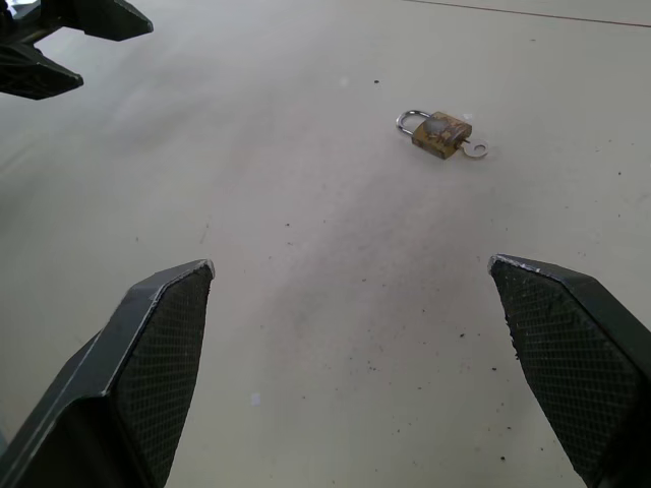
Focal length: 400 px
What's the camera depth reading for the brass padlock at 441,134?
0.216 m
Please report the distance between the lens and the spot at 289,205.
0.228 m
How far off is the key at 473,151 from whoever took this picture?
0.208 m
